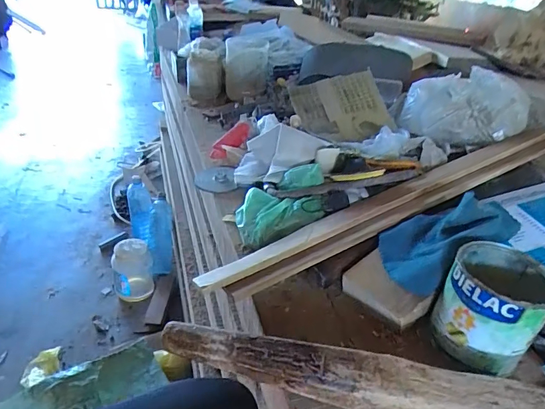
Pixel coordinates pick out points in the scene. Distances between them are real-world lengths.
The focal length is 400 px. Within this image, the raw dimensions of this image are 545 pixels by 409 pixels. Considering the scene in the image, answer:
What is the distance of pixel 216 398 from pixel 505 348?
312 millimetres

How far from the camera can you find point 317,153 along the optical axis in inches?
27.69

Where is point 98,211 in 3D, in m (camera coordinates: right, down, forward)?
(-0.757, 0.031, 1.737)

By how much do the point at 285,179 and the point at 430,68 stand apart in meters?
1.056

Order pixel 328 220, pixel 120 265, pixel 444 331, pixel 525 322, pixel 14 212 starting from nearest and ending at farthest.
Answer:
pixel 525 322 → pixel 444 331 → pixel 328 220 → pixel 120 265 → pixel 14 212

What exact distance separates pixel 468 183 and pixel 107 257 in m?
1.273

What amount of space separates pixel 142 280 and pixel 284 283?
0.982 metres

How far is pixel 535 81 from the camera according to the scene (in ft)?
4.149

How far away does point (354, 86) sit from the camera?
3.086 ft

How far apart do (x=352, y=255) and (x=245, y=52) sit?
0.823 meters

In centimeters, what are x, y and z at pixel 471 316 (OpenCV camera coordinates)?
(20.3, 11.4, 40.6)

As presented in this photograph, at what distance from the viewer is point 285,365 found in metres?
0.376

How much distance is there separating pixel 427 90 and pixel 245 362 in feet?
2.280

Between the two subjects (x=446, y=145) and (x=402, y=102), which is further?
(x=402, y=102)

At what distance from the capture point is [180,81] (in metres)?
1.459

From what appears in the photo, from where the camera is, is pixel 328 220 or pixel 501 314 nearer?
pixel 501 314

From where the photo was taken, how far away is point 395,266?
492 mm

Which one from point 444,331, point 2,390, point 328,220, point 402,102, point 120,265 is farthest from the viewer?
point 120,265

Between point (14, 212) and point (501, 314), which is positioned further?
point (14, 212)

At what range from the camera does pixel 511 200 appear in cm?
63.8

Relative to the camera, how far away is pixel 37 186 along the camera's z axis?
192.8cm

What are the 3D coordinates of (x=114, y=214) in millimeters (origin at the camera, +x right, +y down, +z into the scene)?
(-691, 46, 1746)

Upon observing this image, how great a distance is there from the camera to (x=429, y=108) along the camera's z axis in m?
0.838
